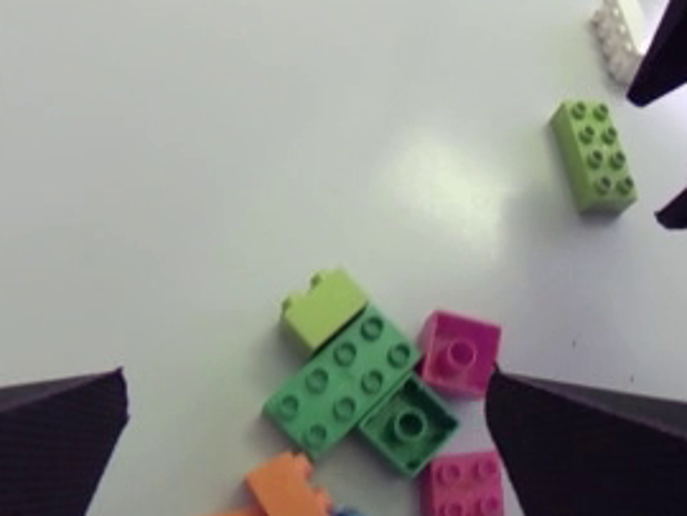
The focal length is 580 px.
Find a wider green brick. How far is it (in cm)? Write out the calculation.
Location: (360, 367)
Edge pixels: (288, 433), (398, 331)
Apparent size = √((398 − 288)² + (433 − 331)²) = 150 px
True size ≈ 6.2 cm
Depth = focal length × true size ÷ apparent size = 580 × 6.2 ÷ 150 = 24.0 cm
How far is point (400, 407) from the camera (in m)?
0.231
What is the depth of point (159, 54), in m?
0.312
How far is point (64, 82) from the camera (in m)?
0.301
